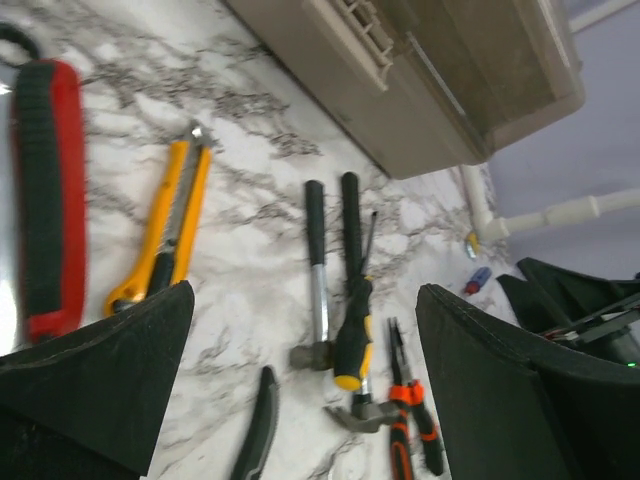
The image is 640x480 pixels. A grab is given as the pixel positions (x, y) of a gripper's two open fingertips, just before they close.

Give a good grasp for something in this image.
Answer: [[135, 190], [205, 228]]

